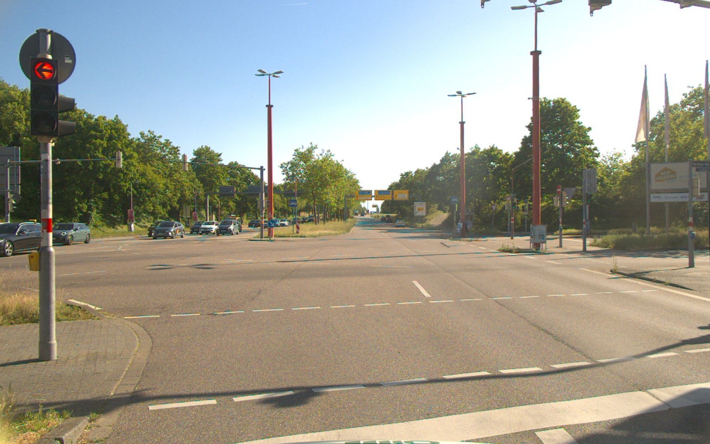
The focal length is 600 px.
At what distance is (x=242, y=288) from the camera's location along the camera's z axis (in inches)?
525

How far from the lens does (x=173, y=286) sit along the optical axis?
45.0 feet

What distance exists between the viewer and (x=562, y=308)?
35.5 ft

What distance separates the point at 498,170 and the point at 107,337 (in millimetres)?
68012

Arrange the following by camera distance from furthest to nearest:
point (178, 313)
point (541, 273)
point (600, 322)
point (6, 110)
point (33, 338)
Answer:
point (6, 110) → point (541, 273) → point (178, 313) → point (600, 322) → point (33, 338)

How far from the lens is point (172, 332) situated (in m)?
8.35

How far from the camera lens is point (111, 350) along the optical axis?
7.29 metres

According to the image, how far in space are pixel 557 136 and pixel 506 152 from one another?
9.68 metres

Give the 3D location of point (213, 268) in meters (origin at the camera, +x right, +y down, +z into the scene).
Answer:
(-4.66, 1.50, 18.81)

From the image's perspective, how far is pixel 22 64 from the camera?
21.7 feet

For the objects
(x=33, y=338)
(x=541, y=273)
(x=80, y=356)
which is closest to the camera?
(x=80, y=356)

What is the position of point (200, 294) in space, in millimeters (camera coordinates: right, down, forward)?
(-3342, 1516, 12488)

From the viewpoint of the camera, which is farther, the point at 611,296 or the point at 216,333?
the point at 611,296

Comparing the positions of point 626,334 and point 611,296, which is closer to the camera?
point 626,334

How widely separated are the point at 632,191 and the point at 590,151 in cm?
960

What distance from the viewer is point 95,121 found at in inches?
2594

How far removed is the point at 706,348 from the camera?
7.42 m

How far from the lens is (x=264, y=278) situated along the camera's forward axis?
15.7 m

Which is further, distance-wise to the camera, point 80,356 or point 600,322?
point 600,322

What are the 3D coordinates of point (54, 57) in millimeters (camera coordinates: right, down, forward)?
(-3434, -1718, 6704)

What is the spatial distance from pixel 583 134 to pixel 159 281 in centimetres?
5973

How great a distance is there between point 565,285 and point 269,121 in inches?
1438

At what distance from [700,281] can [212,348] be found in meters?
13.0
